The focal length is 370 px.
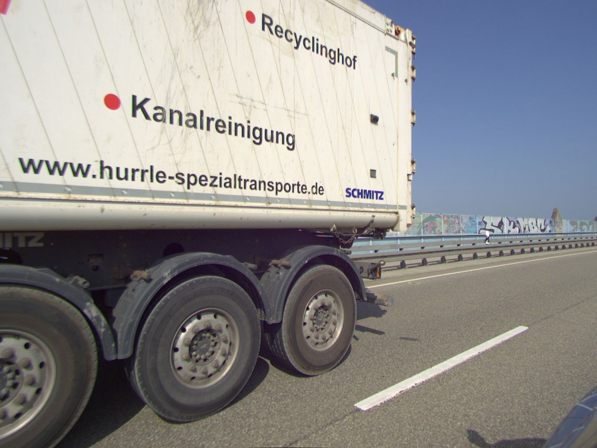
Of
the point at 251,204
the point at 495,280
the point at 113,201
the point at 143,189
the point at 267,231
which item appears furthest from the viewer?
the point at 495,280

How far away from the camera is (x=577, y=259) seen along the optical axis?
15963 mm

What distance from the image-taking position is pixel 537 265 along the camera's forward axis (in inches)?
528

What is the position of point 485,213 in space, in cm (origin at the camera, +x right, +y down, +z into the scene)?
(1137, -61, 2282)

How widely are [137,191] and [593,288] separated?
1007 centimetres

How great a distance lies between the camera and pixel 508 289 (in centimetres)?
854

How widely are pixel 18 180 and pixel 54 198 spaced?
1.61 feet

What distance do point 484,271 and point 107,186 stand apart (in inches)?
468

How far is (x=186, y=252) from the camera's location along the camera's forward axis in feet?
15.3

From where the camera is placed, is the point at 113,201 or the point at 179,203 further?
the point at 179,203

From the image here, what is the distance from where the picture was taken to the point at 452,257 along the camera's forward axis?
16475 mm

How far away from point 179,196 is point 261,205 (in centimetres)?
112

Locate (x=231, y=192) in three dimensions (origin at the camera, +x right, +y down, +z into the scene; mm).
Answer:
(-526, -241, 2885)

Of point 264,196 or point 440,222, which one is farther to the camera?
point 440,222

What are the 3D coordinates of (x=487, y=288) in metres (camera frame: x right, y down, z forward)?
(4.33, 1.42, 8.64)

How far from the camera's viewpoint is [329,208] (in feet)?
13.9

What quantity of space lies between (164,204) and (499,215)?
82.5 ft

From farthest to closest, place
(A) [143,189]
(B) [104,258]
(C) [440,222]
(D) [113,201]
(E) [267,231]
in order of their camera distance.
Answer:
(C) [440,222], (E) [267,231], (B) [104,258], (D) [113,201], (A) [143,189]

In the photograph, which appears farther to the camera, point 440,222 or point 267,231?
point 440,222

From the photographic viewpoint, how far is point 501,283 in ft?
30.9

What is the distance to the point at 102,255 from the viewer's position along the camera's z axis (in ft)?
9.71

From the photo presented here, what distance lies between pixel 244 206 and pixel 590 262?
16303 mm

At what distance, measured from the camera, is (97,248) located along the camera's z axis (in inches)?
117
